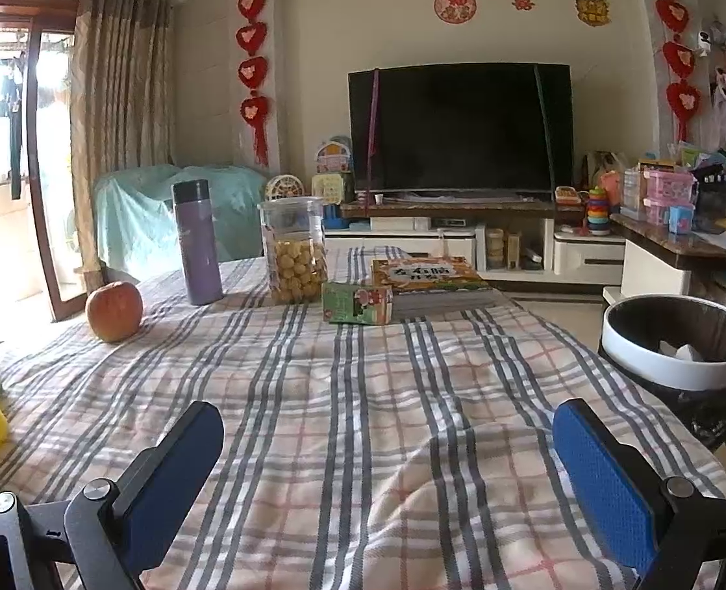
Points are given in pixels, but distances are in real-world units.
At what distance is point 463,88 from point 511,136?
34.6 cm

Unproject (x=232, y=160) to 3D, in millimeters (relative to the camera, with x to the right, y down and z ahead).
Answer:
(-883, -891, 2480)

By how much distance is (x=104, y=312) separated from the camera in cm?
47.8

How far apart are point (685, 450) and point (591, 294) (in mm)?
1758

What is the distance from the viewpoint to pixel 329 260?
797mm

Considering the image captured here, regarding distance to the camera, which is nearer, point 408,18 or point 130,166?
point 408,18

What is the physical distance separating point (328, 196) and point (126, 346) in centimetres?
183.2

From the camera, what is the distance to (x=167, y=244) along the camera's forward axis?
1.885 metres

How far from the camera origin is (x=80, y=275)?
2068mm

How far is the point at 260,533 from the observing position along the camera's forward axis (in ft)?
0.669

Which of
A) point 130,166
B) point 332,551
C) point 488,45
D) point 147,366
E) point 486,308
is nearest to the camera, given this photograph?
point 332,551

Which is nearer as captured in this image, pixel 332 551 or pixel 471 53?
pixel 332 551

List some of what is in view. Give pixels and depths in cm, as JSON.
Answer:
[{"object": "plaid-covered table", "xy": [356, 429], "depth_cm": 29.9}]

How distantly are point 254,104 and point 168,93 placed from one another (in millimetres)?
832

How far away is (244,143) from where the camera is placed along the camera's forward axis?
2376 mm

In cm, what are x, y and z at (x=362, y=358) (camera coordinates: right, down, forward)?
(-0.1, 6.4, 40.5)

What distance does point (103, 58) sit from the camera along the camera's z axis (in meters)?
1.771

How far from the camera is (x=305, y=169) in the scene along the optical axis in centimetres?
240.9
